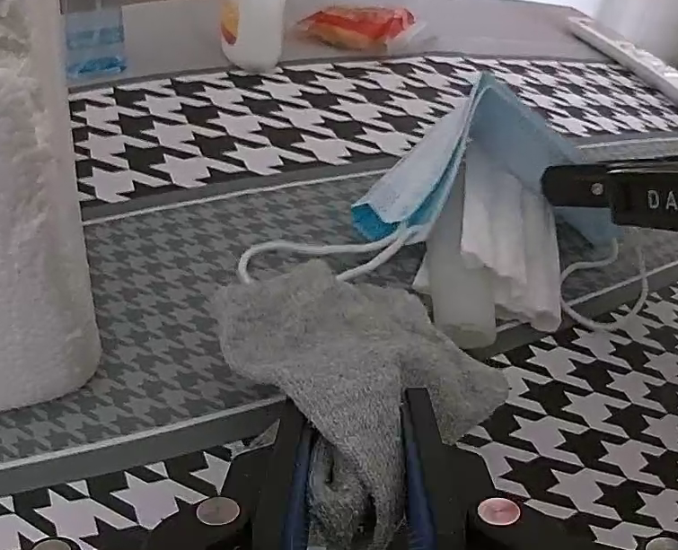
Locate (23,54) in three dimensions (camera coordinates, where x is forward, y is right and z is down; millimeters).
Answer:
(92, -64, -44)

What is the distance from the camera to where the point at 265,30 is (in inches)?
12.43

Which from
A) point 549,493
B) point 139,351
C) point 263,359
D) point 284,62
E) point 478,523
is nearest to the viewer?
point 478,523

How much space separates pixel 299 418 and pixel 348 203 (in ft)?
0.520

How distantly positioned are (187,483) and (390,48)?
1.046 ft

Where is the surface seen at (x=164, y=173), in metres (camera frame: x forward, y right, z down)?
(0.247, -0.082, -0.047)

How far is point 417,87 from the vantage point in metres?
0.347

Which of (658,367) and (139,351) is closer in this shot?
(139,351)

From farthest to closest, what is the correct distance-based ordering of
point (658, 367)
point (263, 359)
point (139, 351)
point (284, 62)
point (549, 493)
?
point (284, 62)
point (658, 367)
point (139, 351)
point (549, 493)
point (263, 359)

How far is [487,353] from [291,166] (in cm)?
13.0

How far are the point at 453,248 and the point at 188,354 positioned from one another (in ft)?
0.341

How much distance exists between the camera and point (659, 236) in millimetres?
265

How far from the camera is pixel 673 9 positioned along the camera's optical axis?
66.74 inches

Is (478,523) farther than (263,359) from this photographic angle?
No

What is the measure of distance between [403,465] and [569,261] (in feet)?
0.577

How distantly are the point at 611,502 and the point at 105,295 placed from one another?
0.191 m

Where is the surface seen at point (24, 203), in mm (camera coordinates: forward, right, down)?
(108, -70, -16)

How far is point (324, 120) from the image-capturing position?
11.73 inches

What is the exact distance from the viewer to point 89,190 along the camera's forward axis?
0.763 ft

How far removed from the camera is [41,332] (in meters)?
0.135

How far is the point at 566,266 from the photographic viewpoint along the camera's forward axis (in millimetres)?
236

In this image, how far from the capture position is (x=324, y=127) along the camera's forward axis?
29.3 centimetres

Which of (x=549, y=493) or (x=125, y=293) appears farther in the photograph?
(x=125, y=293)
